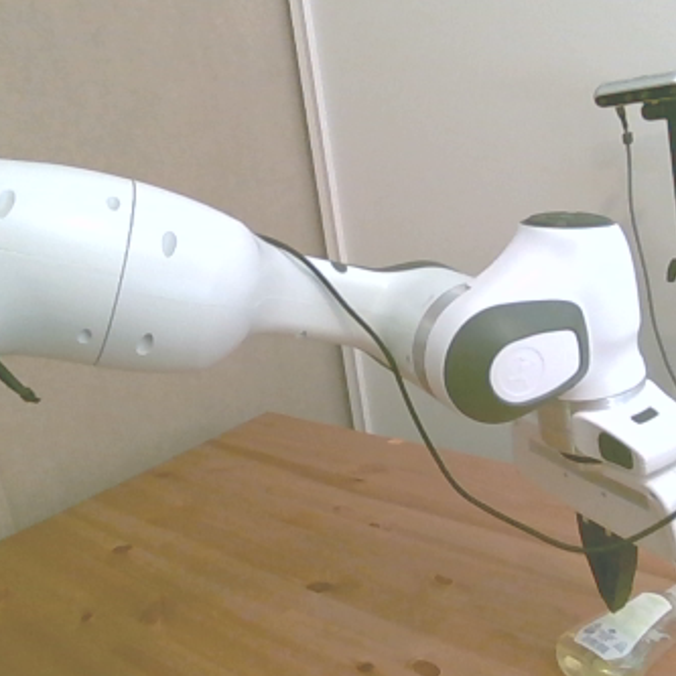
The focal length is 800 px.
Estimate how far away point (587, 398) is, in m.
0.58
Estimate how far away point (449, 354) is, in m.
0.53
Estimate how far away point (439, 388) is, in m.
0.55
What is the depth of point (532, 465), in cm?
70.4
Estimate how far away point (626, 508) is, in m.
0.61
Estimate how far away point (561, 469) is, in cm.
66.6
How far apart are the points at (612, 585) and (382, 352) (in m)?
0.28
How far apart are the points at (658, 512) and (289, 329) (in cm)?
29.7
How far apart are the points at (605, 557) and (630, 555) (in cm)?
2.0
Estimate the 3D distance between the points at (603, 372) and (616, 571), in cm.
19.1
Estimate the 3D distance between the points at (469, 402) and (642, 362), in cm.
15.2
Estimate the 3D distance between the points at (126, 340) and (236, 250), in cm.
7.6
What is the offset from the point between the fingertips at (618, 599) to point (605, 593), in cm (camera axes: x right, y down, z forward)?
-1.3, -0.8, -0.8
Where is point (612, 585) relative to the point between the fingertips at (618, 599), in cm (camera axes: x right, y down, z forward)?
-1.1, -1.9, -2.0
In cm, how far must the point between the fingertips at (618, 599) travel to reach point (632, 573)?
3.5
